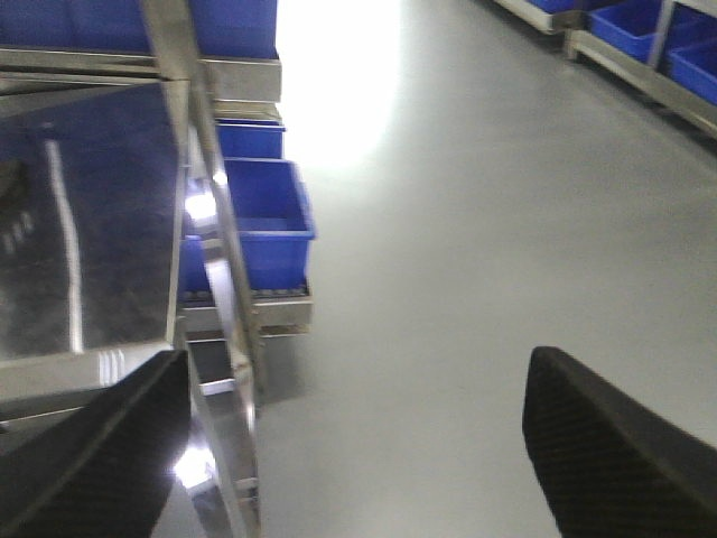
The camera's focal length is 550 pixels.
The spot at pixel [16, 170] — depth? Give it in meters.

0.620 meters

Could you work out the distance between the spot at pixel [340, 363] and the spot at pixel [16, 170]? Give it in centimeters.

93.4 centimeters

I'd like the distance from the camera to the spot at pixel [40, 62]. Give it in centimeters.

85.4 centimeters

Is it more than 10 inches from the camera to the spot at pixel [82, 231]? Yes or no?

Yes

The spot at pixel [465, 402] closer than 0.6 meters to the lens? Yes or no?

No

